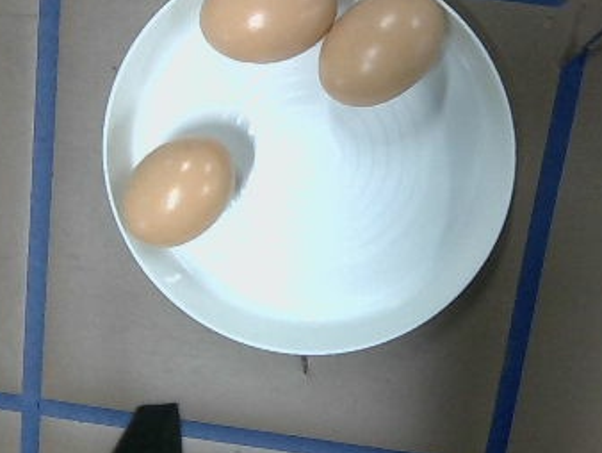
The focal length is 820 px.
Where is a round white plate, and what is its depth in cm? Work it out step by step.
Pixel: (366, 214)
Opposite edges: (103, 127), (509, 201)
Size in pixels = sqrt((509 - 103)**2 + (201 - 127)**2) = 413 px
True size ~ 18.2 cm
Depth = focal length * true size / size in pixels = 820 * 18.2 / 413 = 36.1 cm
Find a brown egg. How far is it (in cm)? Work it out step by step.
Pixel: (269, 9)
Opposite edges: (202, 10), (335, 10)
Size in pixels = 335 - 202 = 133 px
True size ~ 5.4 cm
Depth = focal length * true size / size in pixels = 820 * 5.4 / 133 = 33.3 cm
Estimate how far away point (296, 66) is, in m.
0.36
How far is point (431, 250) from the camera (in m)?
0.38
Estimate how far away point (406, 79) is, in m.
0.34
